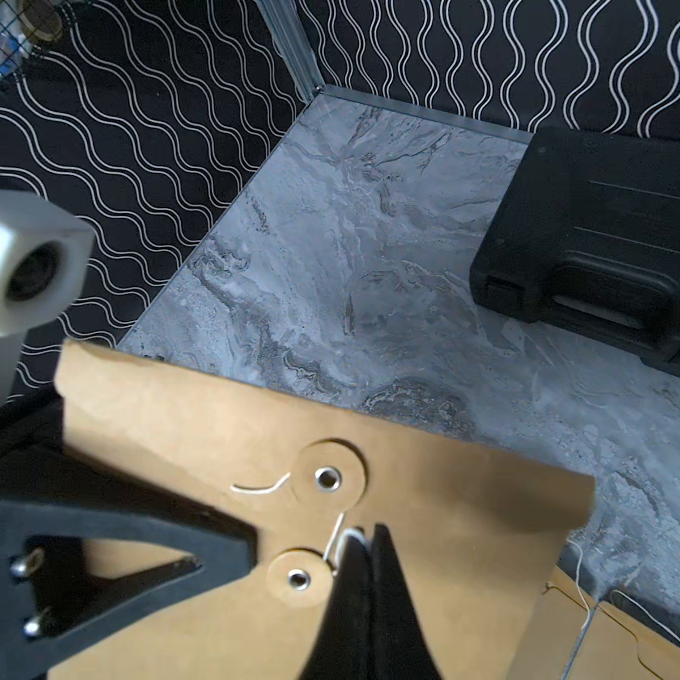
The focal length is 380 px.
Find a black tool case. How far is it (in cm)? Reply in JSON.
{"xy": [644, 246], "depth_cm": 32.6}
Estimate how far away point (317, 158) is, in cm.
59.2
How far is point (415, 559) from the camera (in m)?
0.127
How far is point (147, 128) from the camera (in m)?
0.535
